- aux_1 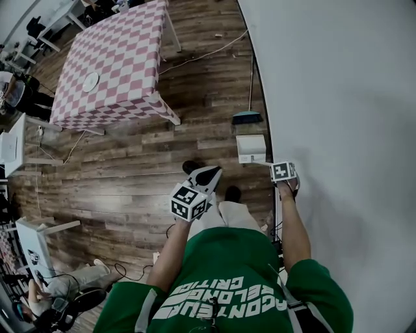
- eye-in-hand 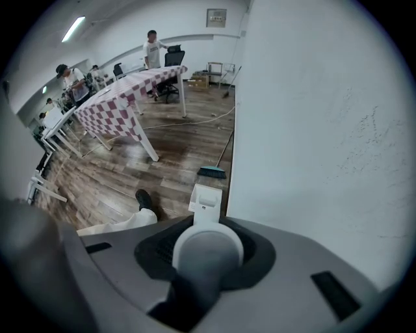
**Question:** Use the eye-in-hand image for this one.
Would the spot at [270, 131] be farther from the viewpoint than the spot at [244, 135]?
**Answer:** No.

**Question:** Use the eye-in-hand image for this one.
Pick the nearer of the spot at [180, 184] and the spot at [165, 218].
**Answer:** The spot at [165, 218].

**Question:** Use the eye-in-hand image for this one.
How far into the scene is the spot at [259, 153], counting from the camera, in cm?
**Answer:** Approx. 42.2 cm.

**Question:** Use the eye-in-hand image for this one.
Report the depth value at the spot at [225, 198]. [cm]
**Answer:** Approx. 87.2 cm.

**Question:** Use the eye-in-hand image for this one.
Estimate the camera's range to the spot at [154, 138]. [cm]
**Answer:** Approx. 121.7 cm.

